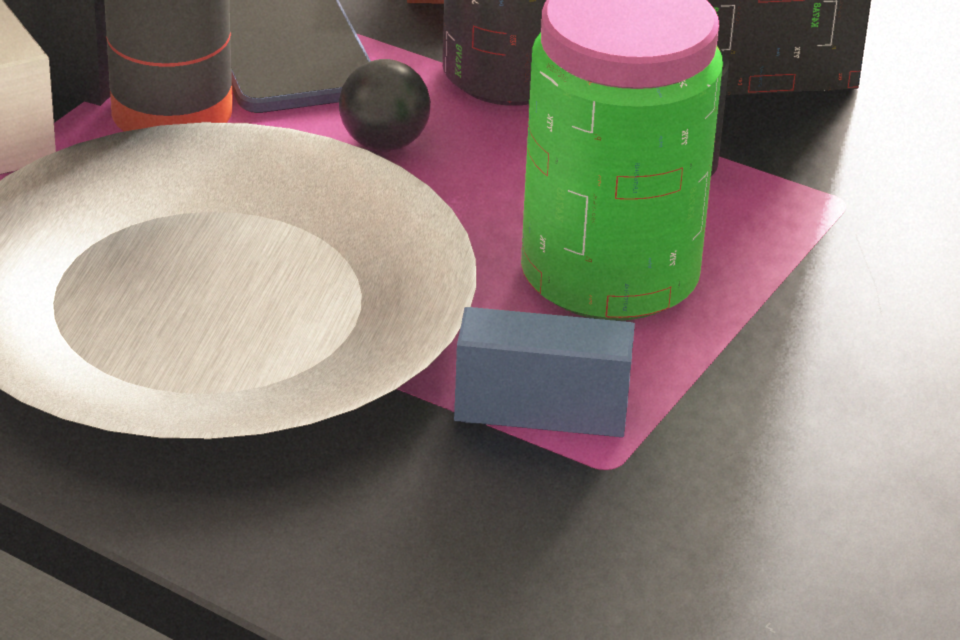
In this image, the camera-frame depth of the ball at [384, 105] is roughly 117 centimetres.
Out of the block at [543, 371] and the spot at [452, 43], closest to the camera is the block at [543, 371].
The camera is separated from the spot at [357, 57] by 125 centimetres.
